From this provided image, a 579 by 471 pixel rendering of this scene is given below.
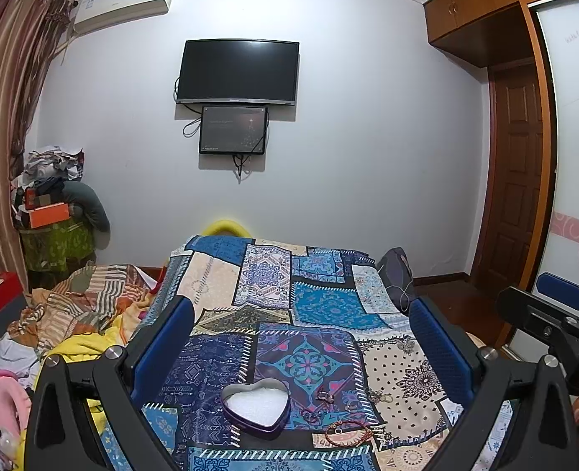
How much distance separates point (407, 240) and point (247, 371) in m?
1.768

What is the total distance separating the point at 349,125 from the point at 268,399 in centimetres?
161.5

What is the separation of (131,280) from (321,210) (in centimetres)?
121.0

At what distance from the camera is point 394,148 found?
1627mm

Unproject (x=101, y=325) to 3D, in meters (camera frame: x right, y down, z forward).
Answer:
(-0.649, 0.315, 0.673)

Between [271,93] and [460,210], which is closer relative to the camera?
[271,93]

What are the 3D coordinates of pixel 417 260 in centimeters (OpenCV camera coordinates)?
(104.4, 21.6, 191.9)

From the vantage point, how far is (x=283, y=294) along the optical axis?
2.597 ft

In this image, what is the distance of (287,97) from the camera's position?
54.81 inches

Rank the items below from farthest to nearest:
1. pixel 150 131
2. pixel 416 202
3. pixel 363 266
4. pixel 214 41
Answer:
pixel 416 202 → pixel 150 131 → pixel 214 41 → pixel 363 266

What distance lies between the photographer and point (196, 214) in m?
1.583

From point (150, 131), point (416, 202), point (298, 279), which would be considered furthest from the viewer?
point (416, 202)

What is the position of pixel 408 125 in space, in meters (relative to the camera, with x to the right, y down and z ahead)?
(0.855, -0.793, 1.591)

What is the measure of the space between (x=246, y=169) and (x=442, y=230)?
1.623m

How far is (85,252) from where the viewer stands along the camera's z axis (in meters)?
1.346

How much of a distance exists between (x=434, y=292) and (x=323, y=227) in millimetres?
1135

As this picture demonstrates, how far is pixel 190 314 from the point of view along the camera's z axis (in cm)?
11.1

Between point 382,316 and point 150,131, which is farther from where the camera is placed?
point 150,131

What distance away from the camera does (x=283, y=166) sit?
5.163ft

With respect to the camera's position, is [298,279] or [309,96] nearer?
[298,279]

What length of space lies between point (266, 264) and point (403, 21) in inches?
81.51

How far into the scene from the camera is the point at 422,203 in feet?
5.827

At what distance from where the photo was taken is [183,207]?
155.6 centimetres
